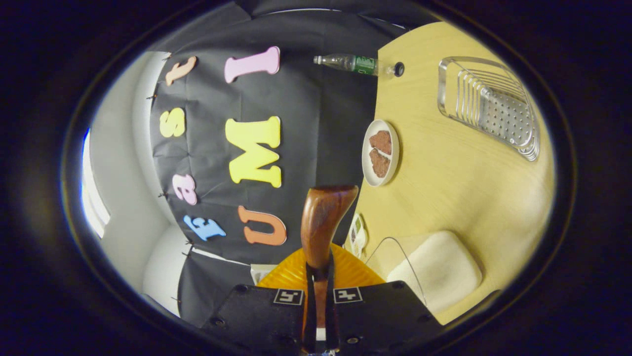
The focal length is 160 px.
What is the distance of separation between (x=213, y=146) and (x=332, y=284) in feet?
2.831

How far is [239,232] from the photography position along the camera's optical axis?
0.891 meters

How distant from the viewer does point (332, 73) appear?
1.660ft

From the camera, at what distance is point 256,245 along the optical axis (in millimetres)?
921

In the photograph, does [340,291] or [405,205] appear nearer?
[340,291]

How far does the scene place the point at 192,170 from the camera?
0.733 metres

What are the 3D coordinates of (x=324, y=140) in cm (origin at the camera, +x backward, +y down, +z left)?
(-64.5, -19.3, -3.1)

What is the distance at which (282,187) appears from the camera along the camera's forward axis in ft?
2.486

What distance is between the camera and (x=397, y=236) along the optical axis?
14.35 inches

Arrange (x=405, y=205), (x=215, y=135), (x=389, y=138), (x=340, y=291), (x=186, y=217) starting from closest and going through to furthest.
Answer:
(x=340, y=291)
(x=405, y=205)
(x=389, y=138)
(x=215, y=135)
(x=186, y=217)

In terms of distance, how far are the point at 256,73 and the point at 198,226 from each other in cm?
117.4

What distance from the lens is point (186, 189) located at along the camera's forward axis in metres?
0.781

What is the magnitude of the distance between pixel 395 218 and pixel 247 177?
0.683m

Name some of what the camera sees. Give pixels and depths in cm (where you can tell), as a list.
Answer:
- green label (367, 66): 29.4 cm
- silver wire chopstick holder (489, 106)

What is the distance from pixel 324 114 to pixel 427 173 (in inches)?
18.86

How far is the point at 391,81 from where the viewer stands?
14.00 inches

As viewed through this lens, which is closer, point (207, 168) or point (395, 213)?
point (395, 213)

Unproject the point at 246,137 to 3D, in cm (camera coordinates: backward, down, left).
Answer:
(-66.2, -22.9, 32.8)
